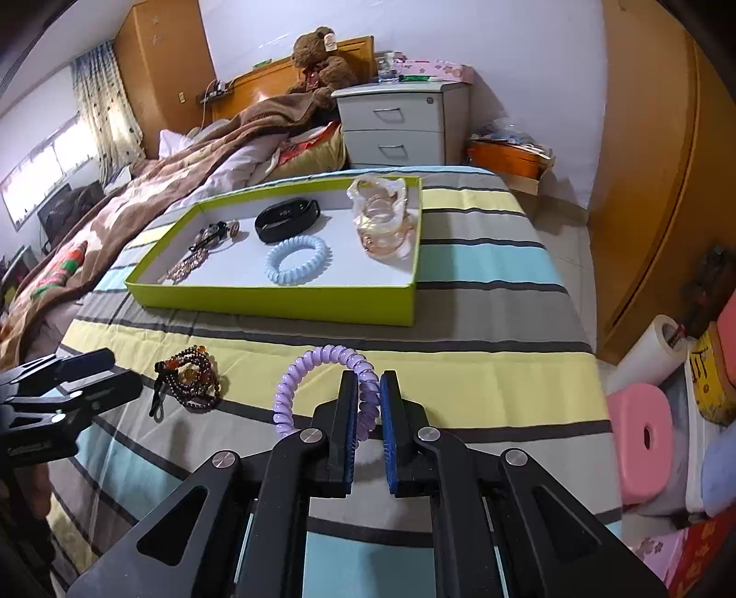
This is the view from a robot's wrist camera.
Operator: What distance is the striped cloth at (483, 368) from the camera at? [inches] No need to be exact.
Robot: ~6 inches
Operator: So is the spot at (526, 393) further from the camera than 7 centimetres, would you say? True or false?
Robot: true
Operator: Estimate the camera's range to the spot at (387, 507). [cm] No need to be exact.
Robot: ~11 centimetres
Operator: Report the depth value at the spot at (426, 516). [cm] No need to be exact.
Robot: ~10 centimetres
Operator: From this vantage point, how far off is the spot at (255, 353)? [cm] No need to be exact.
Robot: ~17 centimetres
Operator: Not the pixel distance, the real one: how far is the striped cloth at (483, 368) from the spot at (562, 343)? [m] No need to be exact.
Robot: ~0.06 metres
